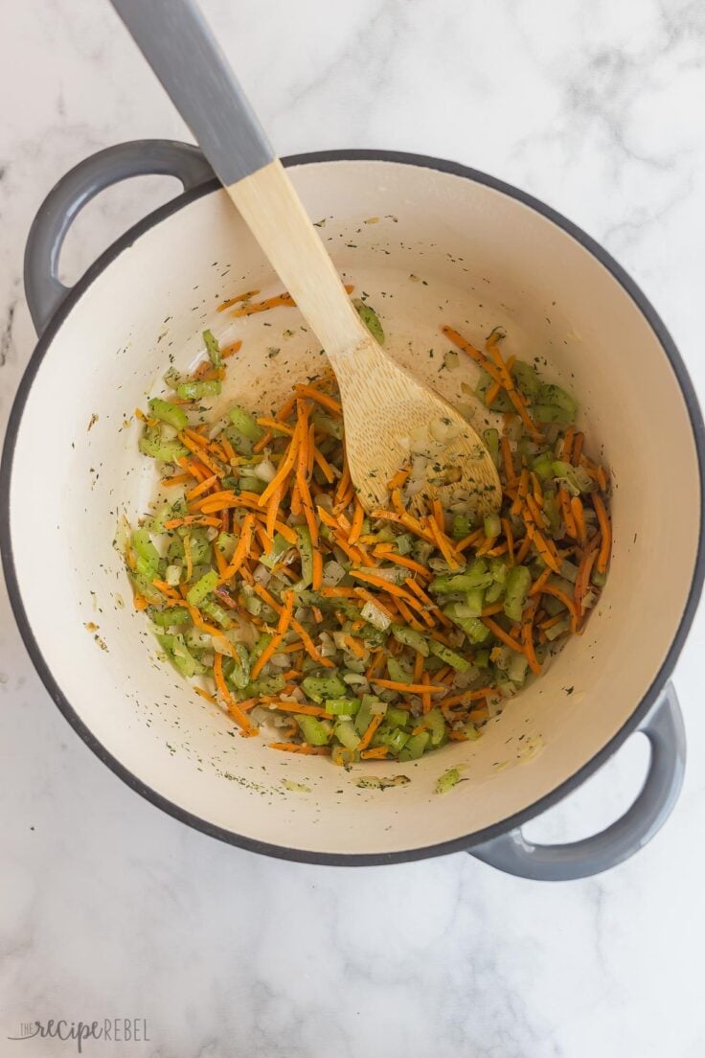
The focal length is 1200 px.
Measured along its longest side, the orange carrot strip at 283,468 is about 38 mm.
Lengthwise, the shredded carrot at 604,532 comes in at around 34 mm.
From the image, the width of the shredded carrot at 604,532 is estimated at 4 mm.
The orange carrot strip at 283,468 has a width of 6 mm.
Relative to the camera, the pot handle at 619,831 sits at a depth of 467 mm.
